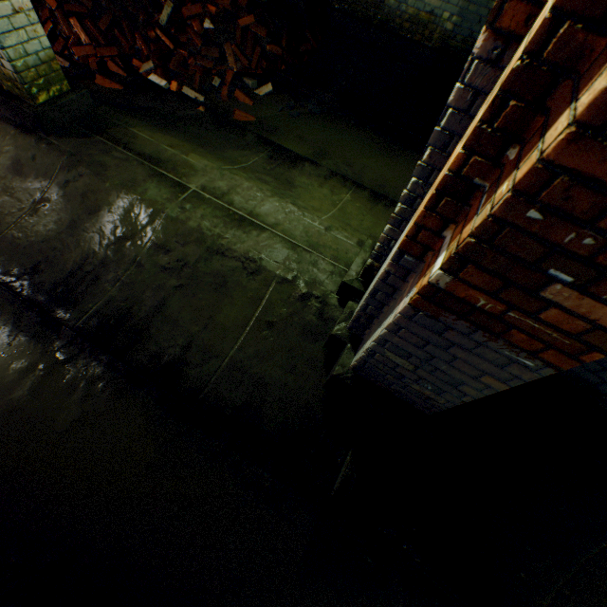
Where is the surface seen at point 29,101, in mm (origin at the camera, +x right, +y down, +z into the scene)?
(-2699, -1998, 2994)

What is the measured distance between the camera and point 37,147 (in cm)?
309

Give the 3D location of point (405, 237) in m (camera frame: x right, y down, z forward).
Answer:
(0.50, -0.32, 1.49)

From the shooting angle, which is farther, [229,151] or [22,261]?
[229,151]

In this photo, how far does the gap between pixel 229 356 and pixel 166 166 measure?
6.97 feet

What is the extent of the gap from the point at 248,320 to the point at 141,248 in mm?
1254

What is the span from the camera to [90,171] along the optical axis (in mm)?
3006

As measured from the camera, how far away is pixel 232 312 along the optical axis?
2.74 metres

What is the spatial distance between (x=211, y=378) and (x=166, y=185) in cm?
199

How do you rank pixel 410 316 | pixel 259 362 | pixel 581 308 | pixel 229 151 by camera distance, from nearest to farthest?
pixel 581 308
pixel 410 316
pixel 259 362
pixel 229 151

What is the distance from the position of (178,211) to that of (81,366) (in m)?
1.61

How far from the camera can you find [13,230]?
9.59 feet

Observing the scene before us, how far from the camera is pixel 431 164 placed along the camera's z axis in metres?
1.57

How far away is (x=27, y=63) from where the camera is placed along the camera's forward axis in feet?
9.16

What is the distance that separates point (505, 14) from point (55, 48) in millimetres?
5868

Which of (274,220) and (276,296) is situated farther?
(274,220)

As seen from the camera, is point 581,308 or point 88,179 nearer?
point 581,308

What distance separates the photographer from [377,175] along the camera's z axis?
4.36m

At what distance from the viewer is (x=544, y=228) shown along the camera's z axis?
2.86 feet

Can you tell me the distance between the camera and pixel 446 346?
4.93ft

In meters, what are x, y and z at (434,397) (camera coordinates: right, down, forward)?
(0.85, 0.61, 1.96)

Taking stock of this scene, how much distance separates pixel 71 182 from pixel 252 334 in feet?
7.88

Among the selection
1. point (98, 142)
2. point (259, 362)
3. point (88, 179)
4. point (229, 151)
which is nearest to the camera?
point (259, 362)
